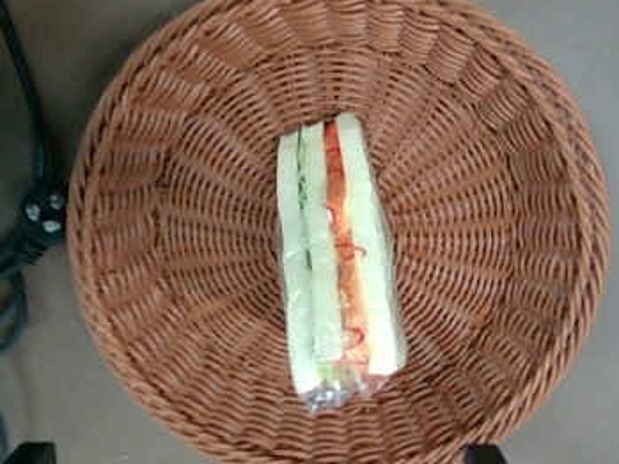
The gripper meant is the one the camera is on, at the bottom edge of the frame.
left/right + up/down from the gripper axis to the round reddish-brown wicker basket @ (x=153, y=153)
(Unit: inches) Tell me briefly.
=> Translate 3.2 inches to the left and 2.3 inches up.
How much farther forward along the approach axis is the round reddish-brown wicker basket than the fingertips? (Unit: inches) Tell me briefly.
=> The round reddish-brown wicker basket is 9.9 inches ahead.
Which horizontal and vertical shift centers the end effector on the sandwich? (Unit: inches) Tell me briefly.
=> About 0.9 inches to the right and 0.3 inches up.
